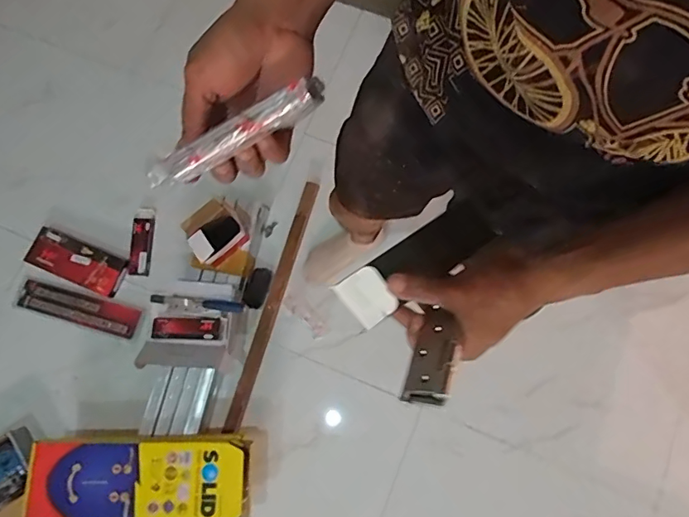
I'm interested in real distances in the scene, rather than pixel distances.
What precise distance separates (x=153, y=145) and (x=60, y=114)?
29.3 cm

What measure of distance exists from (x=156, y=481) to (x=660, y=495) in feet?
3.868

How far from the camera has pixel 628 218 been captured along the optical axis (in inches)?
14.70

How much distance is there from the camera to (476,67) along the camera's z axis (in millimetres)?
369

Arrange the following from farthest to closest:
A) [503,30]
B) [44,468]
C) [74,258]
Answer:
[74,258] → [44,468] → [503,30]

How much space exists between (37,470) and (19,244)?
65.7 cm

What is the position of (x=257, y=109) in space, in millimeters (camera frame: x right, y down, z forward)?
(-64, -110, 353)

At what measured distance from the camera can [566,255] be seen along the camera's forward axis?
38.7 cm

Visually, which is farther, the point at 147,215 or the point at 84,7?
the point at 84,7

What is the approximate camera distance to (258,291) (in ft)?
4.309

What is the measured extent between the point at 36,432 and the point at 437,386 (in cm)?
121.9

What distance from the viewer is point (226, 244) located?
4.006 feet

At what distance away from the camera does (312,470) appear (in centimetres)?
123.0

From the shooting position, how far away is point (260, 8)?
350mm

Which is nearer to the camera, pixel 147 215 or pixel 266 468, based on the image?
pixel 266 468

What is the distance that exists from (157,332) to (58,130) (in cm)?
82.6

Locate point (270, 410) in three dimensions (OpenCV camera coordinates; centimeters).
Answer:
(-19.3, 39.7, 125.0)

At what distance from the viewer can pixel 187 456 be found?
3.499 feet

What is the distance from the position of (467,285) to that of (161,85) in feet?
4.932

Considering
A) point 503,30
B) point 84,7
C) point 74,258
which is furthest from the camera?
point 84,7

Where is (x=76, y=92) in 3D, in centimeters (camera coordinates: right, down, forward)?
(-85.7, -53.1, 154.0)

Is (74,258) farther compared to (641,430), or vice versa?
(74,258)

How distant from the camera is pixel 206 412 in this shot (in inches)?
46.72
